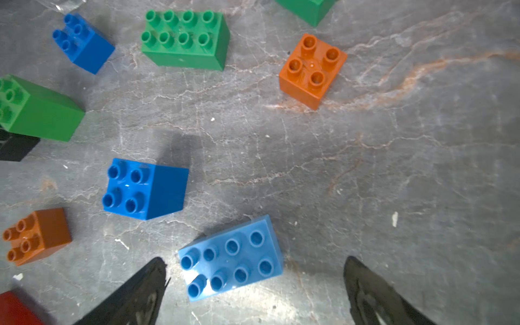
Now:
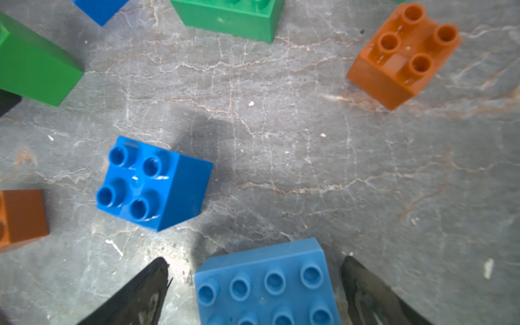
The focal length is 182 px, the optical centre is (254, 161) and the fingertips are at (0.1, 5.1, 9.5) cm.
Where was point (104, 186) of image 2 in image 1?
[106, 194]
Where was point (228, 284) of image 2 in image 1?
[201, 253]
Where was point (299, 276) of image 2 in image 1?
[248, 240]
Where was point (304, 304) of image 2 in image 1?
[253, 259]
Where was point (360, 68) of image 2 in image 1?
[284, 83]
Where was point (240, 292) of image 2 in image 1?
[210, 257]
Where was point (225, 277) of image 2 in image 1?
[199, 249]
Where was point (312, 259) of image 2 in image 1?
[258, 227]
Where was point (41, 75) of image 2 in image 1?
[54, 120]
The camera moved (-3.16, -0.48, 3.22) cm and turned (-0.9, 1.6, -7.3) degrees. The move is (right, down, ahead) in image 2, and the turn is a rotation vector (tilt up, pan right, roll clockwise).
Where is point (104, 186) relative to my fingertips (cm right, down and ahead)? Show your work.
In image 1: (106, 194)
Lens distortion: small, but non-square pixels can throw off triangulation
Depth ~ 7.6 cm
Right of the camera = (x - centre x) * depth / focal length = (104 - 254) * 7.6 / 182 = -6.3 cm
Down from the camera = (y - centre y) * depth / focal length = (186 - 161) * 7.6 / 182 = 1.0 cm
From the fingertips = (right, down, depth) - fingertips = (-6.3, 1.0, 7.6) - (0.1, 5.1, 9.5) = (-6.4, -4.1, -1.9) cm
Would the fingertips close on that exact spot? no
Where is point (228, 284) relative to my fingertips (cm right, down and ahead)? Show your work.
In image 1: (201, 253)
Lens distortion: small
Without the rotation = (201, 253) rotated by (0.9, -1.6, 7.3) degrees = (185, 243)
Shift in x = 185 - 228 = -43 px
Pixels from centre = 185 - 254 = -69 px
Depth = (focal length * move right - pixels from centre * move ahead) / shift = (182 * (-3.16) - (-69) * 3.22) / (-43) = (-575.12 - (-222.18)) / (-43) = -352.94 / (-43) = 8.2 cm
Right of the camera ~ -1.2 cm
Down from the camera ~ 5.2 cm
From the fingertips = (right, down, depth) - fingertips = (-1.2, 5.2, 8.2) - (0.1, 5.1, 9.5) = (-1.3, 0.1, -1.3) cm
Would the fingertips close on that exact spot? yes
